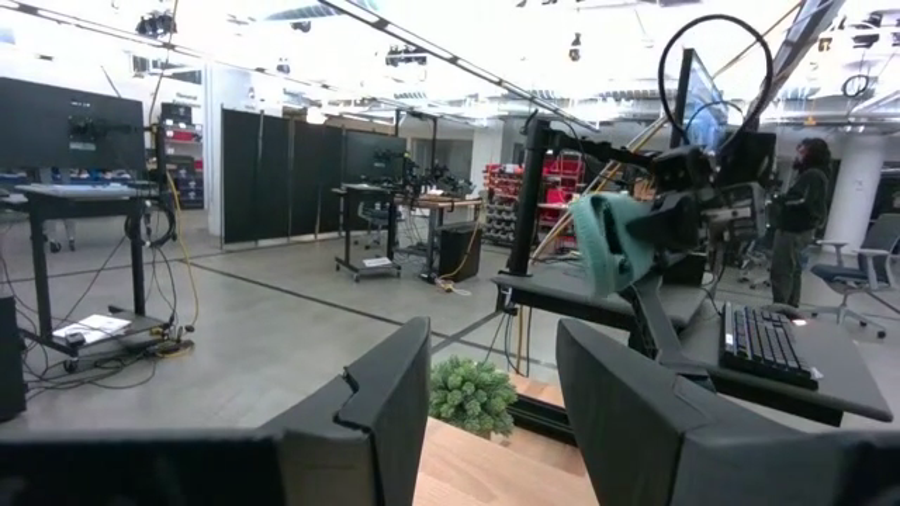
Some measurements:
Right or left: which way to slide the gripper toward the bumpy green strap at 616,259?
That's right.
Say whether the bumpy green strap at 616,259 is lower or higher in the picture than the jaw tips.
In the picture, the bumpy green strap at 616,259 appears higher than the jaw tips.
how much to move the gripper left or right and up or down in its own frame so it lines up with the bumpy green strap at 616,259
You'd move 15.4 cm right and 10.5 cm down.
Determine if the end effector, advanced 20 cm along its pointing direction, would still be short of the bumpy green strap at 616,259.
yes
